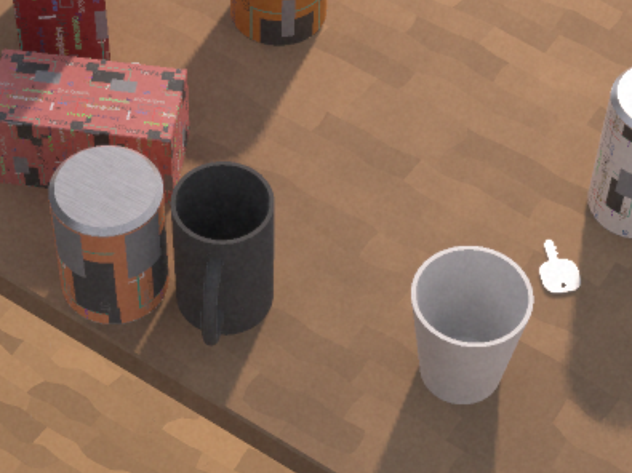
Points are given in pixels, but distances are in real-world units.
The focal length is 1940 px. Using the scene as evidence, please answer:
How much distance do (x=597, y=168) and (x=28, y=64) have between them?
404 millimetres

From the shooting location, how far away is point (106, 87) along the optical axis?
1.351m

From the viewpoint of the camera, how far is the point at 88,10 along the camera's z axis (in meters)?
1.378

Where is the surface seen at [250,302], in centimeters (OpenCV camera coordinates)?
(-4.4, 4.4, 129.5)

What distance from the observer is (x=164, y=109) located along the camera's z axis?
1340 mm

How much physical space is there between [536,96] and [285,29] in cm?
19.4

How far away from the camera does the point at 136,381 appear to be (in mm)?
2268

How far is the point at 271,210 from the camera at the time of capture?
4.095ft

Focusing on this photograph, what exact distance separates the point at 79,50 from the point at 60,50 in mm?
14

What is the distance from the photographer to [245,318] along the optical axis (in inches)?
51.47

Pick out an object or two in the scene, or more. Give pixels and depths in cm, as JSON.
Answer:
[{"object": "cup", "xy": [472, 312], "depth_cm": 129.8}, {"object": "mug", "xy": [223, 266], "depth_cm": 125.1}, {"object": "can", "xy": [109, 234], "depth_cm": 123.3}]

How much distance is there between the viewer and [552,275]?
4.426 ft

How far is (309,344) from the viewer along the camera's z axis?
1.315 m

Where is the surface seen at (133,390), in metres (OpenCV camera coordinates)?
(-0.212, 0.180, 2.260)

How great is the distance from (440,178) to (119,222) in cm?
27.4
